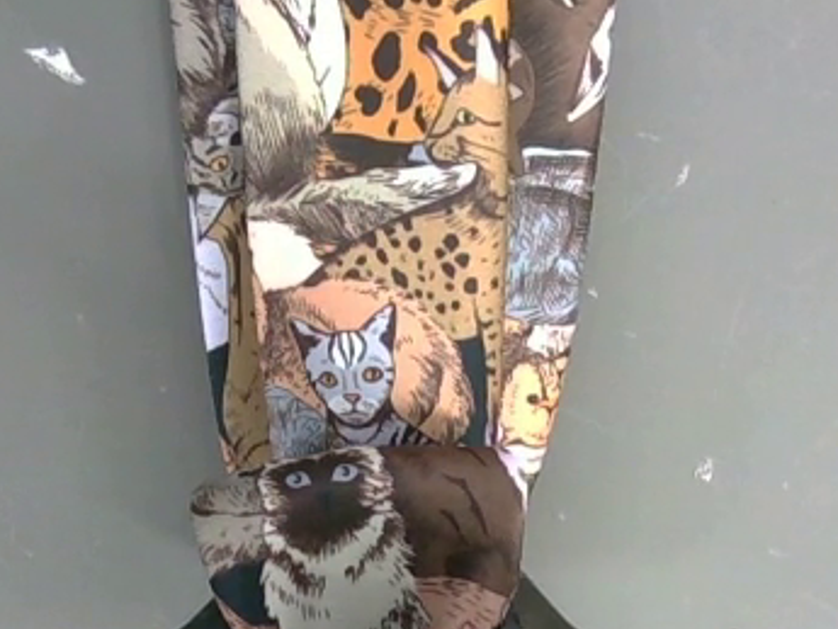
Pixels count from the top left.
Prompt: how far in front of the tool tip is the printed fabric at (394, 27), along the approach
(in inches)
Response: 0.9 inches

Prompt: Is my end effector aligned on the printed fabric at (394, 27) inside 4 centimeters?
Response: no

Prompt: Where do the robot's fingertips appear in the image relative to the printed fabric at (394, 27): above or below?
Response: below

